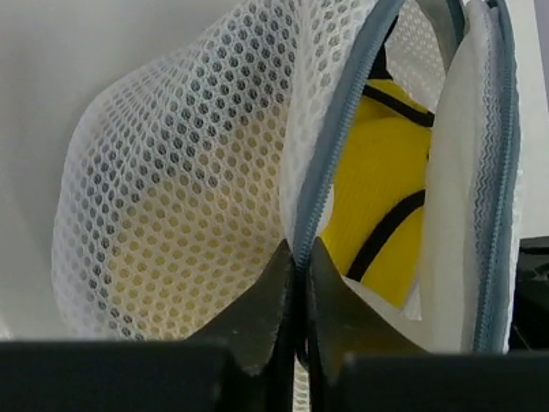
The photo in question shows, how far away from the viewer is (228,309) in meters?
0.097

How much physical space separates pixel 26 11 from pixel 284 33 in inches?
3.94

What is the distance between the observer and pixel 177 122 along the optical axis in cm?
15.1

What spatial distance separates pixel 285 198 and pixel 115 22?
0.123 metres

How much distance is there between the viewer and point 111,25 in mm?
208

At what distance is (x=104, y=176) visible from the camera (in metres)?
0.163

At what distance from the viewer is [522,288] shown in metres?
0.223

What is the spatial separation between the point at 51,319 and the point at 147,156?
78 millimetres

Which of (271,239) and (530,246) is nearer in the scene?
(271,239)

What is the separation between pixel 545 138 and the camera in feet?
1.865

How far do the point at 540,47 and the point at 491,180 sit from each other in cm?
51.0

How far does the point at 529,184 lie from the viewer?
0.527 metres

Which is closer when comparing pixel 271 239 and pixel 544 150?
pixel 271 239

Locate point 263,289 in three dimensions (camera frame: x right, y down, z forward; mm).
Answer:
(-2, 16, 106)

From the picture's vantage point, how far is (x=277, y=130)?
146mm

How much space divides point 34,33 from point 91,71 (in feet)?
0.076

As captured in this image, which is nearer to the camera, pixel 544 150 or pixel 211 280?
pixel 211 280

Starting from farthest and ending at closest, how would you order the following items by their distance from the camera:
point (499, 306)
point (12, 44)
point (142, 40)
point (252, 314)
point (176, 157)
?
point (142, 40), point (12, 44), point (176, 157), point (499, 306), point (252, 314)

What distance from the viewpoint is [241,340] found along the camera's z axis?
82 mm

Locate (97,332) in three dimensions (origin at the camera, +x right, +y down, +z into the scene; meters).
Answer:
(-0.056, 0.040, 0.173)

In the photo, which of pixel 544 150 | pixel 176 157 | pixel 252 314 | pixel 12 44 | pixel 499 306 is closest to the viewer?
pixel 252 314

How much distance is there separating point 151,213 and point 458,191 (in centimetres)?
8.8

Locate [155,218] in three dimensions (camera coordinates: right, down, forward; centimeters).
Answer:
(-3.5, 0.4, 15.9)
